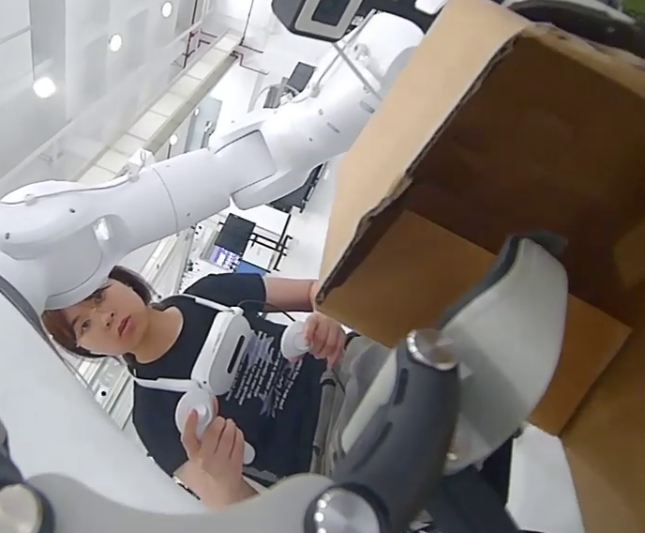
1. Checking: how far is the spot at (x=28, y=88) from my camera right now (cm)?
375.1 cm.
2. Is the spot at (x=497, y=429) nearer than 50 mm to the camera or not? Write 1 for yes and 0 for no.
0
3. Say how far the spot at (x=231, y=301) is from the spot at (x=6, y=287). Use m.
0.535 m.
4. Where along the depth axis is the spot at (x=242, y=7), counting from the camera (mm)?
5492 mm.
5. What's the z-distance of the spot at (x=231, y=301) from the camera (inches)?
34.4 in.
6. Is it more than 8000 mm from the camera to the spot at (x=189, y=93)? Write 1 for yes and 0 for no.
0
